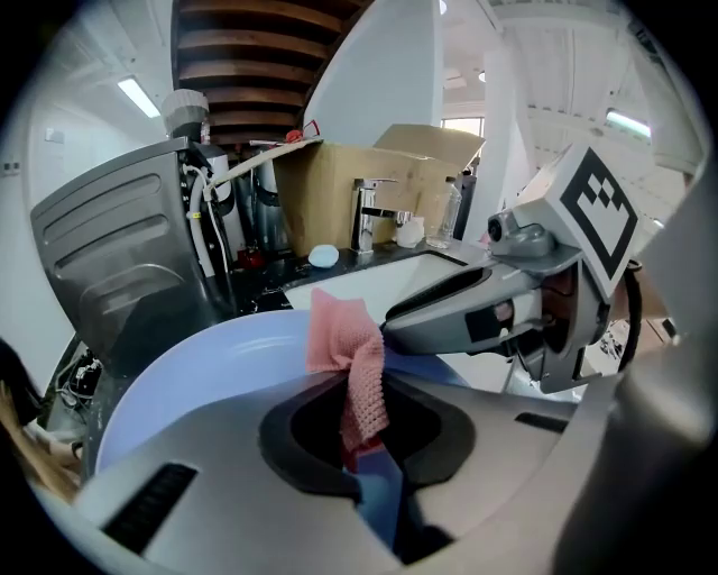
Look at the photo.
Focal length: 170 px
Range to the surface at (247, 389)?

Roughly 11.5 cm from the viewpoint.

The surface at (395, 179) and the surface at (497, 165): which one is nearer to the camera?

The surface at (395, 179) is the nearer one.

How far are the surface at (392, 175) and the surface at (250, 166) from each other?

It's about 32.5 cm.

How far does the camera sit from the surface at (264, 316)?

14.3 cm or so.

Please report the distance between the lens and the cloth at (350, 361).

9.7 cm, roughly.

